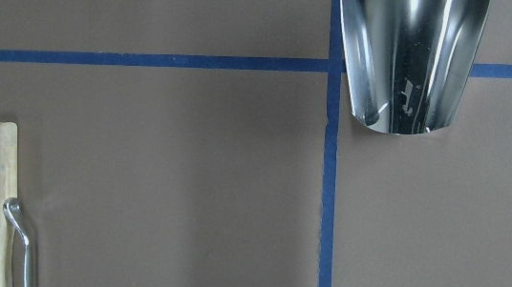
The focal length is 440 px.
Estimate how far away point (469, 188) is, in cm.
32.6
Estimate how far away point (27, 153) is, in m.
0.365
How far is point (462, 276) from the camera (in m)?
0.327
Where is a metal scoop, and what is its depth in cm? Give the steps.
Pixel: (416, 25)
Opposite edges: (340, 6), (488, 6)
Apparent size = 488 - 340 = 148 px
Actual size ≈ 9.6 cm
Depth = focal length × actual size / apparent size = 440 × 9.6 / 148 = 28.5 cm
